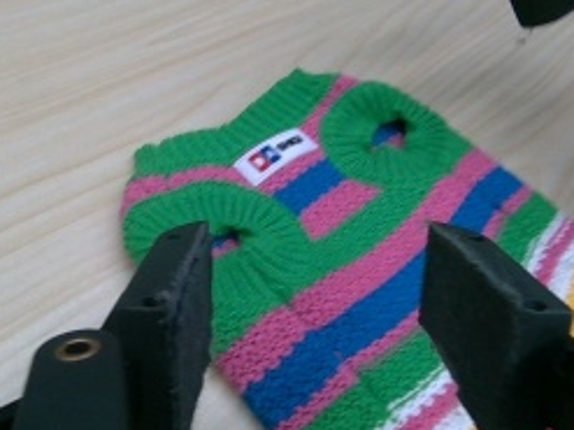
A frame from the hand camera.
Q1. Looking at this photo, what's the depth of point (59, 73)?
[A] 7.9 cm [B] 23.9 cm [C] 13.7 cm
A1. [B]

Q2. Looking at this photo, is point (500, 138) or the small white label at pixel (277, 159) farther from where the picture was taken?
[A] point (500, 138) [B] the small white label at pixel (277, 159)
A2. [A]

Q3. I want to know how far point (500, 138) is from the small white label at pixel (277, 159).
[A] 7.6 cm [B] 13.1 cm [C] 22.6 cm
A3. [B]

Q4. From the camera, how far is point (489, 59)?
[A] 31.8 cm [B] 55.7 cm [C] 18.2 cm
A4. [A]

